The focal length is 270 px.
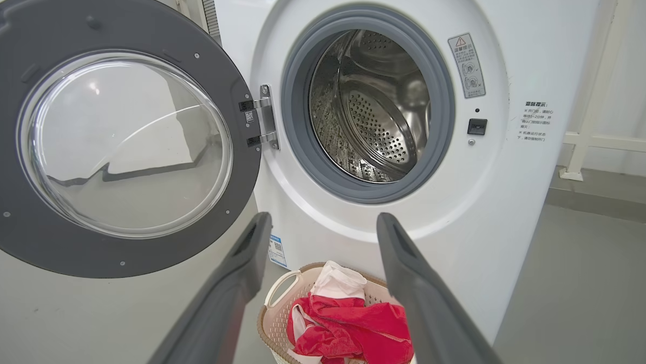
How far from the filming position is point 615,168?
105.4 cm

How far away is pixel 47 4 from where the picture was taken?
328 millimetres

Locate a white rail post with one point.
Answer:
(581,145)

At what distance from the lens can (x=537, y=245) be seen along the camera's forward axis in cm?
81.2

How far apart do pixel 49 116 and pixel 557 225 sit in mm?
1334

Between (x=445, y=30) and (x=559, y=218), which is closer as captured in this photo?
(x=445, y=30)

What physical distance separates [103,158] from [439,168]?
534 mm

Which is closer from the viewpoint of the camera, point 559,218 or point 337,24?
point 337,24

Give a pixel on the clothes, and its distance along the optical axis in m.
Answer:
[359,329], 0.511 m

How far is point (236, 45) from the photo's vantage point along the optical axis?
55.3cm

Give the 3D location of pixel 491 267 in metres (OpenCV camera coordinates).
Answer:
(0.269, 0.137, 0.420)

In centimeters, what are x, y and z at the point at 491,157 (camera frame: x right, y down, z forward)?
(23.5, -3.4, 37.6)

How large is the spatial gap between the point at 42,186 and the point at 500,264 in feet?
2.29

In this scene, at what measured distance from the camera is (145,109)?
16.99 inches

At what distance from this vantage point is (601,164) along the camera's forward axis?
1.07 metres

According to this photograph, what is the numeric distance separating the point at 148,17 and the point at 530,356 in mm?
923

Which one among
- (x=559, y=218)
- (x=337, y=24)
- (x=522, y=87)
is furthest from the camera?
(x=559, y=218)

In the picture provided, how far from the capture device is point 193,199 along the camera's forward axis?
0.51m

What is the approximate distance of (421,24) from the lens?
0.37 metres
